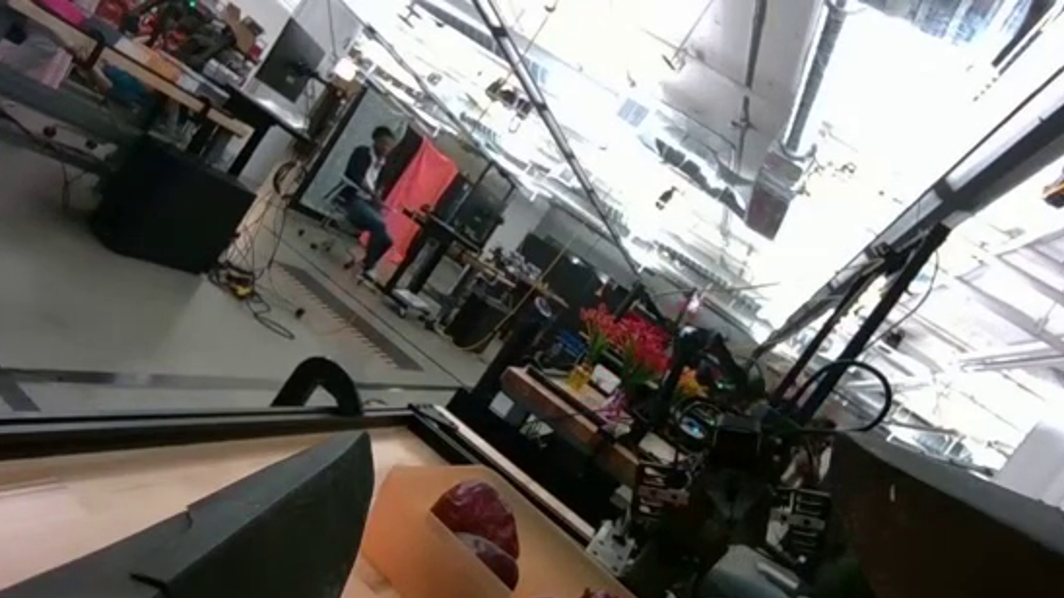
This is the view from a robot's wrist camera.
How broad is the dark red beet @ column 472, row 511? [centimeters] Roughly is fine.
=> 4 centimeters.
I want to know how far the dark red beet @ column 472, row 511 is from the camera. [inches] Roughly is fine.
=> 20 inches.
